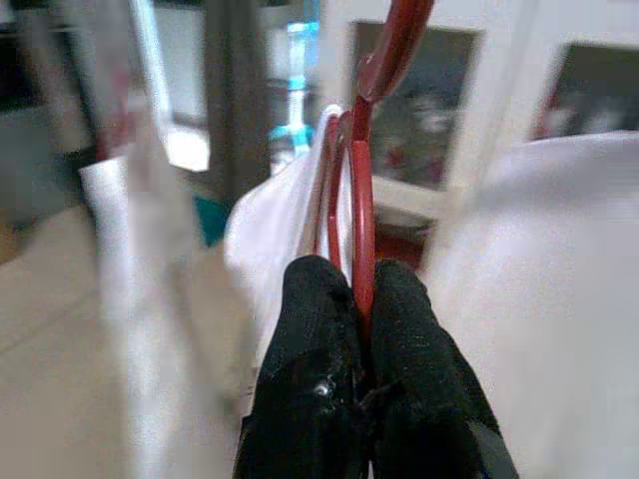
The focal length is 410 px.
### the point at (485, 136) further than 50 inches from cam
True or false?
False.

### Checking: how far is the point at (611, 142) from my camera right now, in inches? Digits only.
9.9

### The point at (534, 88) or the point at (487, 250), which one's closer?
point at (487, 250)

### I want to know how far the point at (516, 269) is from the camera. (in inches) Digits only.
13.2

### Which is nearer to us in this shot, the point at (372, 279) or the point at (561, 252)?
point at (372, 279)

